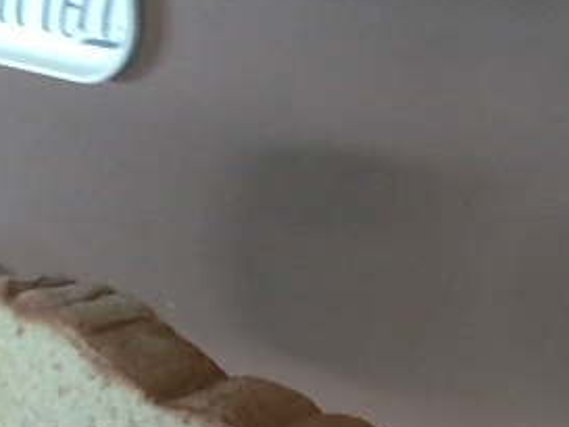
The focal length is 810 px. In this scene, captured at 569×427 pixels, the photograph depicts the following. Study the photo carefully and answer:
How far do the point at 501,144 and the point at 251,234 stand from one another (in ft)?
0.452

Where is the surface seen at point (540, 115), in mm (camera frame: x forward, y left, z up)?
(327, -104, 39)

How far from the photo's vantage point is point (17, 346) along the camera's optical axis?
0.191 metres

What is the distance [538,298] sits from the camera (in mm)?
353

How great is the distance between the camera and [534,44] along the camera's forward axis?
1.050 ft

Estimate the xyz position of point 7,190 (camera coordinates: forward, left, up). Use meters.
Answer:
(0.486, 0.162, 0.012)

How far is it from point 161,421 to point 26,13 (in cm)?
32.0

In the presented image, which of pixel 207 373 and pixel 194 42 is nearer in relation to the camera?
pixel 207 373

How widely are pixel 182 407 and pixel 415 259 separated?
23.1 centimetres

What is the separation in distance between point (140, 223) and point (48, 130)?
7.1cm

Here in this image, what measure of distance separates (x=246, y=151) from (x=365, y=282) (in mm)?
86

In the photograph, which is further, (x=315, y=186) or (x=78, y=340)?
(x=315, y=186)

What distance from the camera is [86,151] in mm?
447

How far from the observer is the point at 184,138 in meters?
0.415

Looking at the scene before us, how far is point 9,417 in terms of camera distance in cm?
19.6

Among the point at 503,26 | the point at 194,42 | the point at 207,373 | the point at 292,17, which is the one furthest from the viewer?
the point at 194,42

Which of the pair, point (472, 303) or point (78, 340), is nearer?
point (78, 340)

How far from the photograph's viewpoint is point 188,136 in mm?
413

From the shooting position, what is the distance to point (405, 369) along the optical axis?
1.310ft

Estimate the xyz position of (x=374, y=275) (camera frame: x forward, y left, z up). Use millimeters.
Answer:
(390, -44, -31)

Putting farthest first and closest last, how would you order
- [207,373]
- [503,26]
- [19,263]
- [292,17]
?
[19,263]
[292,17]
[503,26]
[207,373]

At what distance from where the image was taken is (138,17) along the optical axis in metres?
0.400

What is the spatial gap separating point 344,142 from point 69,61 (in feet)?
0.500
